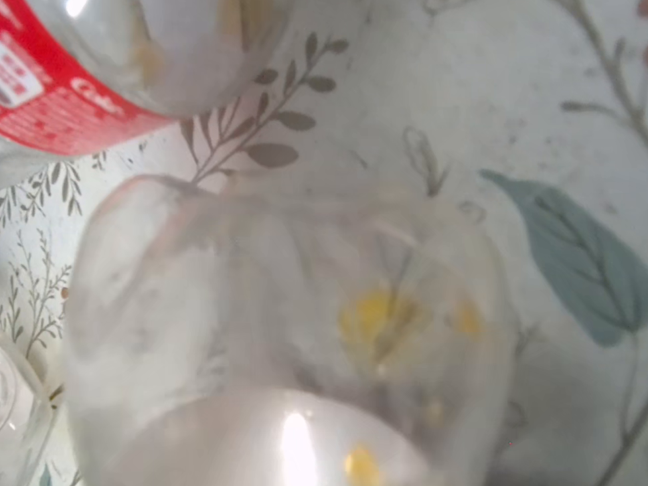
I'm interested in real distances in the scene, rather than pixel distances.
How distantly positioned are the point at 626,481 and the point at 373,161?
0.233 ft

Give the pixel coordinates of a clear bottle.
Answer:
(284, 359)

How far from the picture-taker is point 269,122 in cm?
10.6

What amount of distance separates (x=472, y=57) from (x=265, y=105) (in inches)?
1.76

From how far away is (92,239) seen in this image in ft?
0.445

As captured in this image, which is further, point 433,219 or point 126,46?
point 433,219

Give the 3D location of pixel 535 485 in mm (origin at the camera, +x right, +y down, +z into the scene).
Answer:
(40, 44, 91)

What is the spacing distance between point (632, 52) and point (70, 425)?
0.608 ft

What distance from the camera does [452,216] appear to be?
91mm

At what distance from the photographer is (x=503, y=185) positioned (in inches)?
3.43

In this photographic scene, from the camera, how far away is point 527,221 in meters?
0.086

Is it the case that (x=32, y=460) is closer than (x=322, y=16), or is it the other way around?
(x=322, y=16)

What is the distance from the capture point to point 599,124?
80 millimetres

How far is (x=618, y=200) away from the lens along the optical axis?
0.264 feet

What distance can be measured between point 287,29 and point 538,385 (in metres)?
0.085

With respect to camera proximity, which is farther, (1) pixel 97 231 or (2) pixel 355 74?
(1) pixel 97 231

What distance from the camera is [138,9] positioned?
7.0cm

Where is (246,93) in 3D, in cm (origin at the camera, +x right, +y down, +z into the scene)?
(-1.9, -3.3, 10.7)
